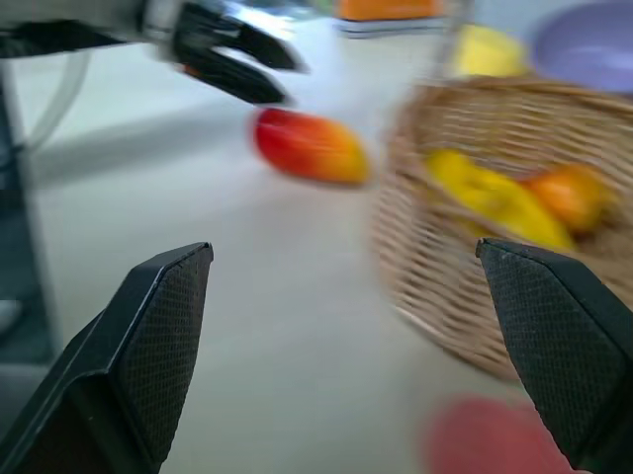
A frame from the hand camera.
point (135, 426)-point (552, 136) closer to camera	point (135, 426)
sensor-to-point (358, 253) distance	29.4 centimetres
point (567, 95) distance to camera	28.5 centimetres
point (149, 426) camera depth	6.4 centimetres
